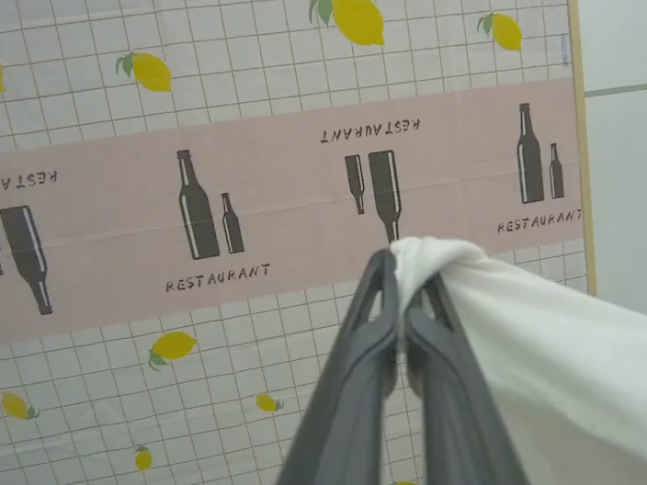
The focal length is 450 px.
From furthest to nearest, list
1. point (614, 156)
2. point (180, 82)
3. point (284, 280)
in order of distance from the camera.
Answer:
point (614, 156)
point (284, 280)
point (180, 82)

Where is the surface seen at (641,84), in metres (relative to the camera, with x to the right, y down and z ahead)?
(0.722, -0.361, 0.917)

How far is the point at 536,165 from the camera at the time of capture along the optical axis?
0.775 meters

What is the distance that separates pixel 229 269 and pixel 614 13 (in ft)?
3.163

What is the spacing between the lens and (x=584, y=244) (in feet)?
2.650

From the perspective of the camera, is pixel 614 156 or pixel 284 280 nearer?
pixel 284 280

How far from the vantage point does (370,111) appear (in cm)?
74.5

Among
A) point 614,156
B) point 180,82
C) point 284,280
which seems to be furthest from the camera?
point 614,156

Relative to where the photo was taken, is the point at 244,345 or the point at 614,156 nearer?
the point at 244,345

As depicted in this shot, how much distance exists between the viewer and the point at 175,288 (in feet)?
2.591

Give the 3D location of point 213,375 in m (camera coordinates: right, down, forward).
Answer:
(-0.191, 0.234, 0.825)

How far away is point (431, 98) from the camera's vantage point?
0.745 m

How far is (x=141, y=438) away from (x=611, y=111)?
3.856 ft

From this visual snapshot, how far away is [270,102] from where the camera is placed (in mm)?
736

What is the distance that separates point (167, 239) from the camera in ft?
2.534

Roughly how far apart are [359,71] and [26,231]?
1.943ft

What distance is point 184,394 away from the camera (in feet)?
2.722

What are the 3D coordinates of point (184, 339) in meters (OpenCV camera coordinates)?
(-0.236, 0.166, 0.808)

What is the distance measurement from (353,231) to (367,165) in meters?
0.116

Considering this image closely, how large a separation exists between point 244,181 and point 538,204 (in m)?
0.530

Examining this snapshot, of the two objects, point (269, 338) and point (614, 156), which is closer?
point (269, 338)

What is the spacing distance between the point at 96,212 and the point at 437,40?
62.5 cm

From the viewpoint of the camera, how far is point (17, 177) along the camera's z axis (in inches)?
29.23
